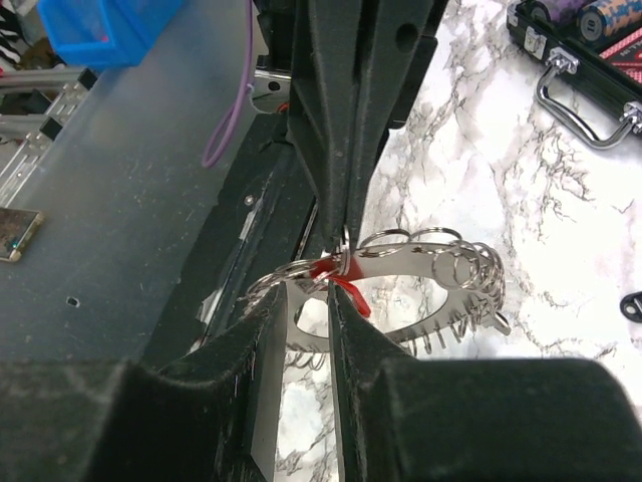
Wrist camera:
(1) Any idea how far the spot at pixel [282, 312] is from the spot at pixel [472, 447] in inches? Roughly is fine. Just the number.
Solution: 5
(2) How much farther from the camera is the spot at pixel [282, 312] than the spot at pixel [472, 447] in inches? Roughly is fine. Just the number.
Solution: 5
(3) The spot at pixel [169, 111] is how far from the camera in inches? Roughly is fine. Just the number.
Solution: 23
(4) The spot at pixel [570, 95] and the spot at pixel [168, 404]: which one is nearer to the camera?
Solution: spot at pixel [168, 404]
